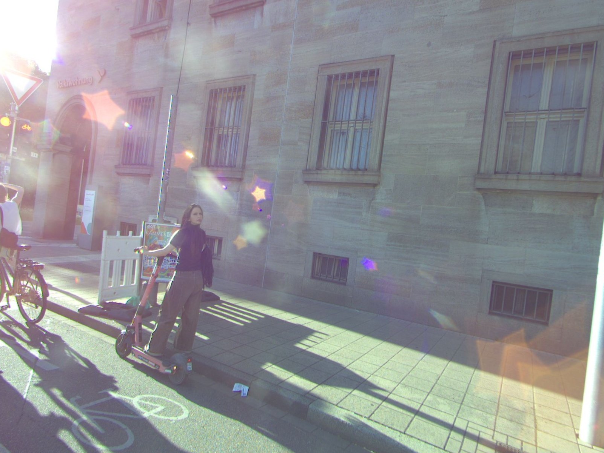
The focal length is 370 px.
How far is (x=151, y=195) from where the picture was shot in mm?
10532

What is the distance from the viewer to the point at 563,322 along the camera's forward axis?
5.55 meters

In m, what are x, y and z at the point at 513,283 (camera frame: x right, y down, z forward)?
(3.34, 0.87, 5.93)

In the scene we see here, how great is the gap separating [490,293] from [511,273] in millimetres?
447

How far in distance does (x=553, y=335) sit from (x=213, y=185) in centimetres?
754

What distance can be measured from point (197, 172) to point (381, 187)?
4.84 metres

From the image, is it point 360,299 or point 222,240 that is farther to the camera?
point 222,240

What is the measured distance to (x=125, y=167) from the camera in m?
11.0

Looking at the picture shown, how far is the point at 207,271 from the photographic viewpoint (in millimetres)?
4025

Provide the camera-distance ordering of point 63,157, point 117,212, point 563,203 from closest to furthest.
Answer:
1. point 563,203
2. point 117,212
3. point 63,157

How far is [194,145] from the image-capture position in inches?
386

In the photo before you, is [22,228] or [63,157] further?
[63,157]

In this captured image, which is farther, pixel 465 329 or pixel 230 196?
pixel 230 196

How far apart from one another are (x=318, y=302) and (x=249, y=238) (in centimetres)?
228

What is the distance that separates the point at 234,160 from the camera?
353 inches

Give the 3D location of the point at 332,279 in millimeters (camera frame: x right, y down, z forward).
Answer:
(617, 1040, 7543)

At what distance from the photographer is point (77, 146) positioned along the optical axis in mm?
14393

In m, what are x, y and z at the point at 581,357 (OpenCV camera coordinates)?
(4.03, 1.82, 5.39)

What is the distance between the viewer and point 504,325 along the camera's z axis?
5.93 meters

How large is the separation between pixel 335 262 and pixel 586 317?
4148 millimetres

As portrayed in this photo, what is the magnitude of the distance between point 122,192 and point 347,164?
285 inches

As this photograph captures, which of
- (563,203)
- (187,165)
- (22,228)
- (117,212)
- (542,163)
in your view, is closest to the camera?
(22,228)

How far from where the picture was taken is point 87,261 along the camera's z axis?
9.58m
